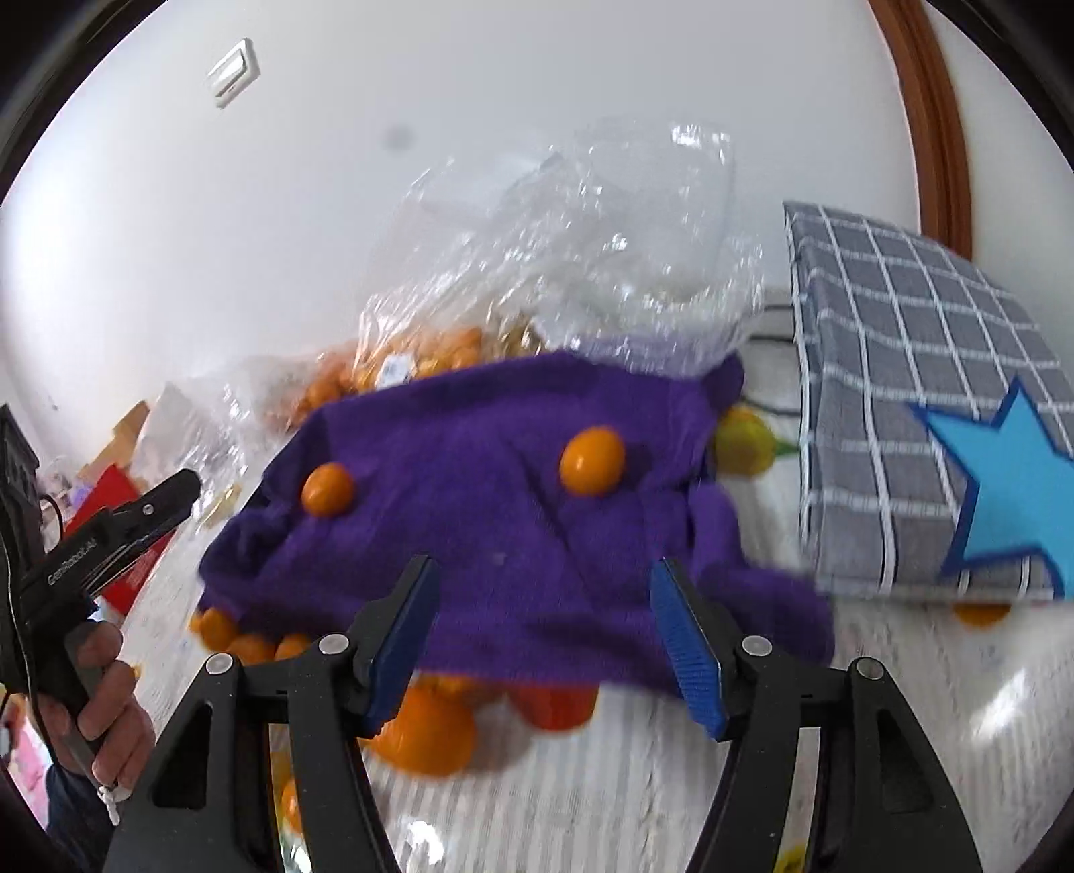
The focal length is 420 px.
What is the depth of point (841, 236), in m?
0.229
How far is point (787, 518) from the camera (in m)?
0.175
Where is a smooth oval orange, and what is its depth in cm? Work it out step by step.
Location: (595, 458)
Opposite edges: (592, 428), (592, 496)
Size in pixels = 496 - 428 = 68 px
Physical size: about 3.6 cm
Distance from the camera = focal length * physical size / size in pixels = 420 * 3.6 / 68 = 22.2 cm
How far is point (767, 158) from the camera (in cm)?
30.3
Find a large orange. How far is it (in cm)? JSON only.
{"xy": [430, 738], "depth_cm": 11.4}
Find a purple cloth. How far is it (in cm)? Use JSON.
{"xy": [453, 462], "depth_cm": 28.1}
